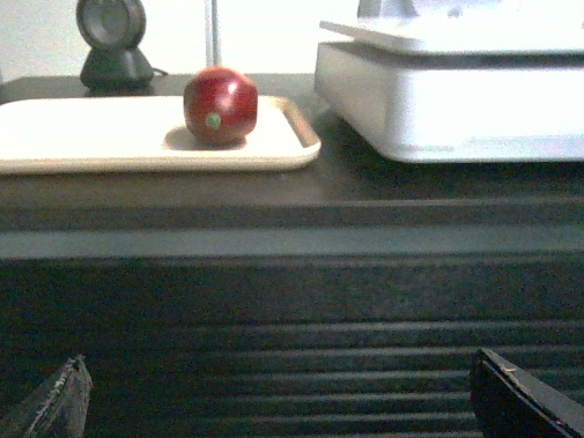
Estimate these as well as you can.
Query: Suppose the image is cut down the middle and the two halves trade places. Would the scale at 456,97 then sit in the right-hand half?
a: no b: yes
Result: a
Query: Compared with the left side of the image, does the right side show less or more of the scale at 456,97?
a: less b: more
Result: b
